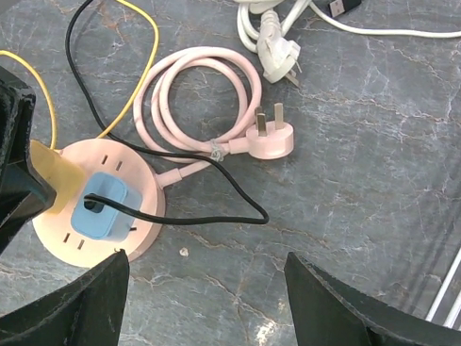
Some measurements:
**Where does the yellow plug at pixel 63,175 sit laterally compared with the fingertips, in millimetres?**
left: 104

**how far is the blue charger at pixel 96,221 off the gripper centerline, left or right, in millimetres?**
left: 70

**What is the depth gap between the gripper fingertips and the blue charger at pixel 96,221, along the approach direction only, in millimetres? Just the number.**
66

